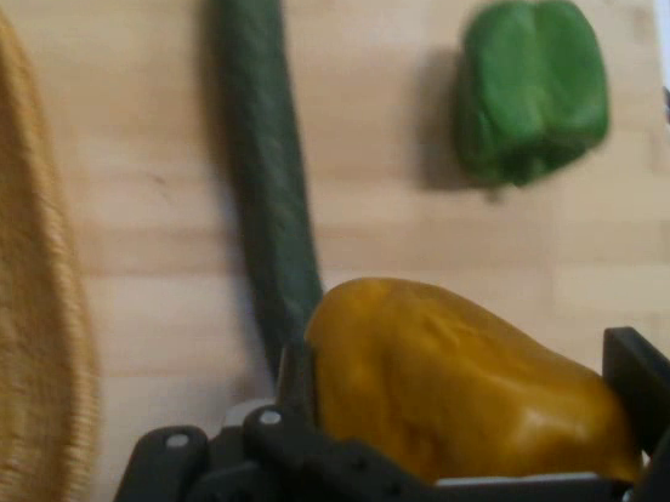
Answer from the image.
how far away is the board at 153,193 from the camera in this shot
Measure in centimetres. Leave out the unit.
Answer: 37.2
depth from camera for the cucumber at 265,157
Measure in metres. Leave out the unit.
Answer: 0.346
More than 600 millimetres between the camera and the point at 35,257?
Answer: Nope.
